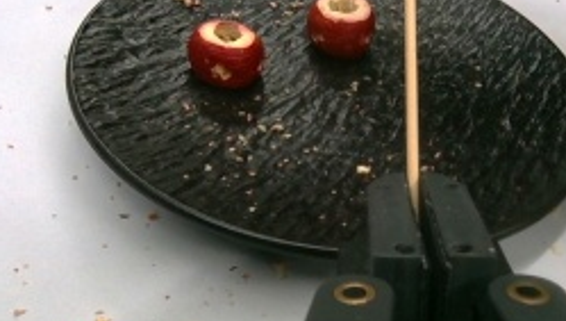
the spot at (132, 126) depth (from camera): 0.174 metres.
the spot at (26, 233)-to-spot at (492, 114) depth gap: 0.034 metres.
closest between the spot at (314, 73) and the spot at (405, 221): The spot at (405, 221).
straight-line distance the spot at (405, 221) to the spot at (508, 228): 0.074 metres.
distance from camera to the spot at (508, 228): 0.142 metres.
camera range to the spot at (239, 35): 0.206 metres.
